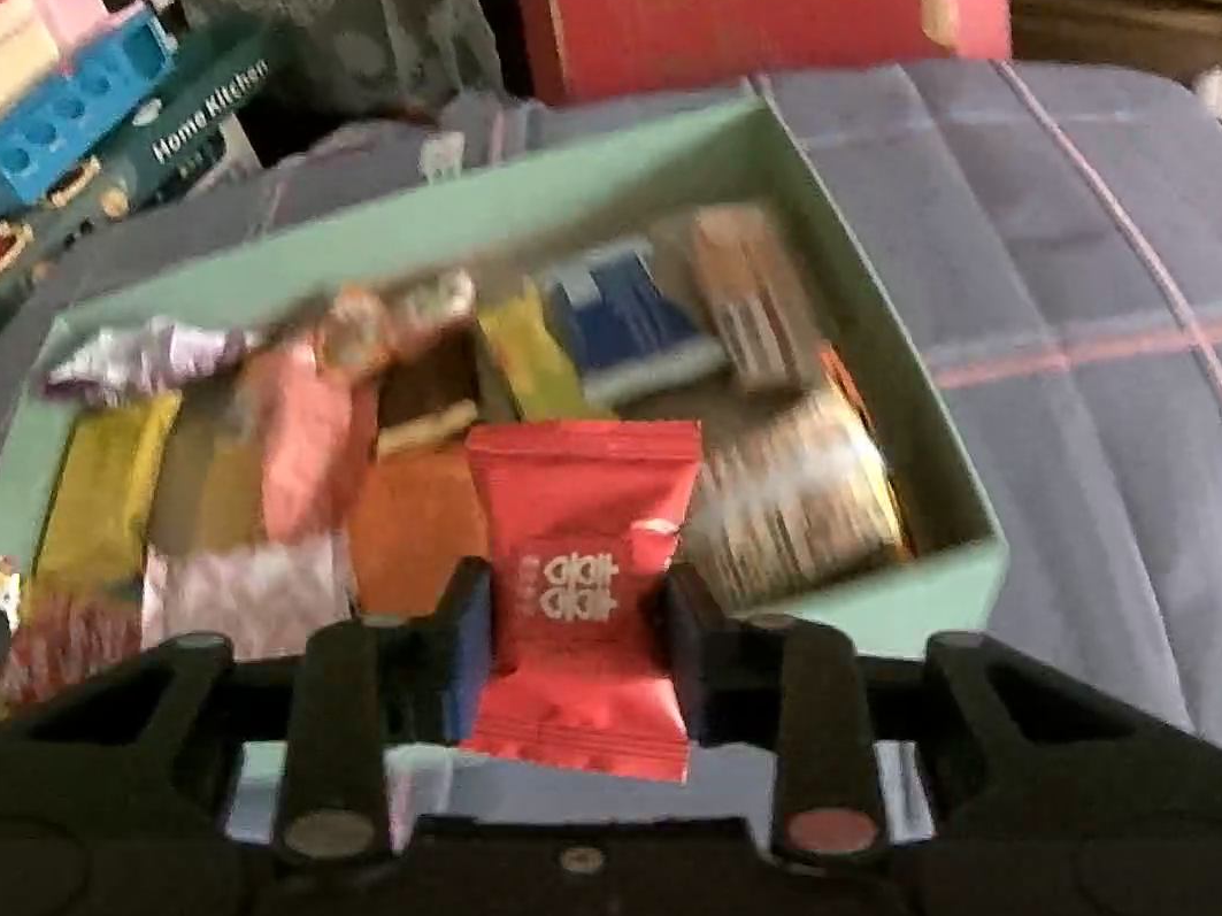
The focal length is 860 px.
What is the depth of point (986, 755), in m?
0.061
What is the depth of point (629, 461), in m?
0.153
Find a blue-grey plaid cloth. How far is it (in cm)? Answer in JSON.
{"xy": [1219, 480], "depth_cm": 24.4}
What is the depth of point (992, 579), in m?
0.211
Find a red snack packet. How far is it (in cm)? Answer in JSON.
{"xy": [586, 501], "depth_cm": 15.2}
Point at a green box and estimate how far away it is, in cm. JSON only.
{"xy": [727, 154], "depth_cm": 37.8}
